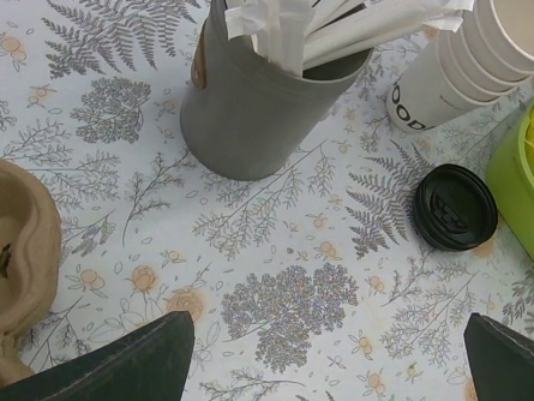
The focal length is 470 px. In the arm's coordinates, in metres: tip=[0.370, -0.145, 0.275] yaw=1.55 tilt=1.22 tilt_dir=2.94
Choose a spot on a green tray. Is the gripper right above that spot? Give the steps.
Green tray: pixel (528, 214)
Going straight down, the gripper lands at: (188, 376)
Gap right in the picture ~ 0.332 m
Gap up in the picture ~ 0.182 m
Picture right, in the arm's axes = (cos(yaw), sin(yaw)) = (cos(1.55), sin(1.55)) = (0.021, 1.000)
Picture up, in the arm's axes = (-sin(yaw), cos(yaw)) = (-1.000, 0.021)
Move = gap right * picture right + gap up * picture up = 0.332 * (0.021, 1.000) + 0.182 * (-1.000, 0.021) = (-0.175, 0.336) m
Target = tip + move = (0.370, -0.145) + (-0.175, 0.336) = (0.195, 0.191) m
Distance to move = sqrt((-0.175)**2 + 0.336**2) = 0.379 m
Lined up (within 0.02 m)? 0.379 >= 0.02, so no
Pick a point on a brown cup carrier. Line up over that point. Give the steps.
Brown cup carrier: pixel (9, 214)
Going straight down, the gripper lands at: (188, 376)
Gap right in the picture ~ -0.129 m
Gap up in the picture ~ 0.090 m
Picture right, in the arm's axes = (cos(yaw), sin(yaw)) = (cos(1.55), sin(1.55)) = (0.021, 1.000)
Picture up, in the arm's axes = (-sin(yaw), cos(yaw)) = (-1.000, 0.021)
Move = gap right * picture right + gap up * picture up = -0.129 * (0.021, 1.000) + 0.090 * (-1.000, 0.021) = (-0.093, -0.127) m
Target = tip + move = (0.370, -0.145) + (-0.093, -0.127) = (0.277, -0.272) m
Distance to move = sqrt((-0.093)**2 + (-0.127)**2) = 0.157 m
Lined up before the move (within 0.02 m)? 0.157 >= 0.02, so no
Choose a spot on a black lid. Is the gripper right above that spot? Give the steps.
Black lid: pixel (454, 203)
Going straight down, the gripper lands at: (188, 376)
Gap right in the picture ~ 0.252 m
Gap up in the picture ~ 0.188 m
Picture right, in the arm's axes = (cos(yaw), sin(yaw)) = (cos(1.55), sin(1.55)) = (0.021, 1.000)
Picture up, in the arm's axes = (-sin(yaw), cos(yaw)) = (-1.000, 0.021)
Move = gap right * picture right + gap up * picture up = 0.252 * (0.021, 1.000) + 0.188 * (-1.000, 0.021) = (-0.183, 0.256) m
Target = tip + move = (0.370, -0.145) + (-0.183, 0.256) = (0.187, 0.111) m
Distance to move = sqrt((-0.183)**2 + 0.256**2) = 0.315 m
Lined up (within 0.02 m)? 0.315 >= 0.02, so no
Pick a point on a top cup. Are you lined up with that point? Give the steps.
Top cup: pixel (528, 29)
Going straight down, the gripper lands at: (188, 376)
Gap right in the picture ~ 0.224 m
Gap up in the picture ~ 0.287 m
Picture right, in the arm's axes = (cos(yaw), sin(yaw)) = (cos(1.55), sin(1.55)) = (0.021, 1.000)
Picture up, in the arm's axes = (-sin(yaw), cos(yaw)) = (-1.000, 0.021)
Move = gap right * picture right + gap up * picture up = 0.224 * (0.021, 1.000) + 0.287 * (-1.000, 0.021) = (-0.282, 0.230) m
Target = tip + move = (0.370, -0.145) + (-0.282, 0.230) = (0.088, 0.085) m
Distance to move = sqrt((-0.282)**2 + 0.230**2) = 0.364 m
Lined up (within 0.02 m)? 0.364 >= 0.02, so no
